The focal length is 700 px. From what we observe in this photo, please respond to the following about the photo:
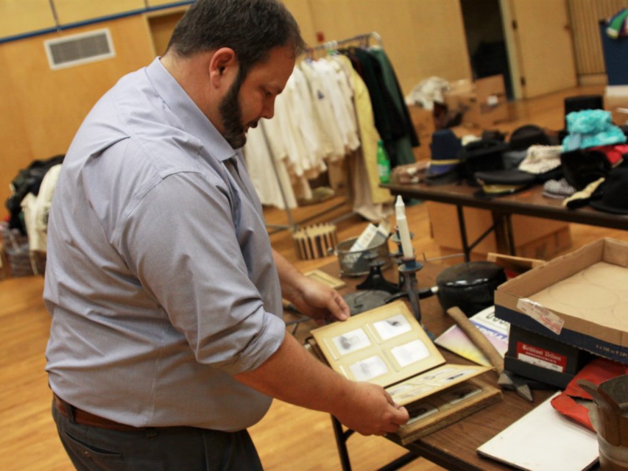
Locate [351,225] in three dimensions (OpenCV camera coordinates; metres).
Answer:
(0.34, -0.09, 6.28)

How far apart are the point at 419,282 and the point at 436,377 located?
0.67m

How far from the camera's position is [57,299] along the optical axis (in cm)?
136

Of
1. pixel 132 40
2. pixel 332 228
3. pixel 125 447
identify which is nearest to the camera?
pixel 125 447

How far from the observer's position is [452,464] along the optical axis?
1.32 meters

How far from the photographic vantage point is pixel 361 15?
899 cm

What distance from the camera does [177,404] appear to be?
1.35m

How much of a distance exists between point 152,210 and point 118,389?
0.44 meters

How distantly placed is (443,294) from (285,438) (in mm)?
1515

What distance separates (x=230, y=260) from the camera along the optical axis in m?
1.15

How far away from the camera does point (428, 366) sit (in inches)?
64.1

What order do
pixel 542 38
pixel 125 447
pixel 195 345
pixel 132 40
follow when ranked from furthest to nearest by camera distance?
pixel 542 38 → pixel 132 40 → pixel 125 447 → pixel 195 345

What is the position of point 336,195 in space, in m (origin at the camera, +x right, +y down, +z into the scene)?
(0.25, -0.45, 7.84)

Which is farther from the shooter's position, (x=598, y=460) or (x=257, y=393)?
(x=257, y=393)

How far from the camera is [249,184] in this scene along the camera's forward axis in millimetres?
1462

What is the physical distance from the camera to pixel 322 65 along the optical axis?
5781 mm

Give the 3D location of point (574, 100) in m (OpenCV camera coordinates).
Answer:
(1.31, -0.68, 3.49)

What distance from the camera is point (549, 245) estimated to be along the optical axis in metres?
4.44

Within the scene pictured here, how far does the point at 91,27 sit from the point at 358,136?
352 centimetres

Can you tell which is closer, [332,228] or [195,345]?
[195,345]

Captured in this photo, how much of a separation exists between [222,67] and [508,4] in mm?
10324

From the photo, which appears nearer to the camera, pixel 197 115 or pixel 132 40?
pixel 197 115

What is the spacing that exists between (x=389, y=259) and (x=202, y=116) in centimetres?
125
